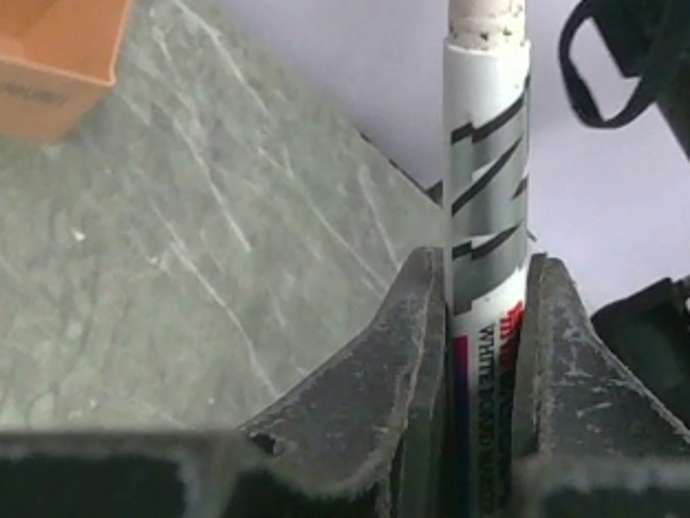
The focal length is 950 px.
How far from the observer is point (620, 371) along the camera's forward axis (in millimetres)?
93

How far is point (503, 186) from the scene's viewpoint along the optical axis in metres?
0.11

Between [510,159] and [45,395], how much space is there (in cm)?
29.4

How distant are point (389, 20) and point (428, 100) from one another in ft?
0.22

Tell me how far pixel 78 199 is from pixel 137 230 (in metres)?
0.03

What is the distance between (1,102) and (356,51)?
13.09 inches

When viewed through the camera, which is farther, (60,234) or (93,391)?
(60,234)

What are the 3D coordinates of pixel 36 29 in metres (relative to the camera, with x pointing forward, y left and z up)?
(0.462, 0.138, 0.106)

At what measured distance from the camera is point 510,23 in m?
0.10

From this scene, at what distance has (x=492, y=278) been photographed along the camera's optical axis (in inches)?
4.36

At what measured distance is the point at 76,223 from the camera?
0.43m

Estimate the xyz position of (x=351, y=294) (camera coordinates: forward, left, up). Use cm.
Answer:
(54.7, -0.6, -1.9)

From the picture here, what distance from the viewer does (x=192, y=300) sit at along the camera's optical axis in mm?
452

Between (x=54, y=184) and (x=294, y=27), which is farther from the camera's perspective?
(x=294, y=27)

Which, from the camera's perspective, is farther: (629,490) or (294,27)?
(294,27)

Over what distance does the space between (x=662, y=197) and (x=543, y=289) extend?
671mm

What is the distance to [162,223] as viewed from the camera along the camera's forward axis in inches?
18.45

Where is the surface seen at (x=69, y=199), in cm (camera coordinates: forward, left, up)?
(43.5, 11.4, 2.7)

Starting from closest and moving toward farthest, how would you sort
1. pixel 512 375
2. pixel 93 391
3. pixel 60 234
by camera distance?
1. pixel 512 375
2. pixel 93 391
3. pixel 60 234

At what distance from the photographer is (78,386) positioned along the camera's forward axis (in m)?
0.38

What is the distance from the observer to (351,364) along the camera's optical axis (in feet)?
0.33

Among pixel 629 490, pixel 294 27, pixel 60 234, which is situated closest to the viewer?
pixel 629 490

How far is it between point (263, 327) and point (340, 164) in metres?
0.18
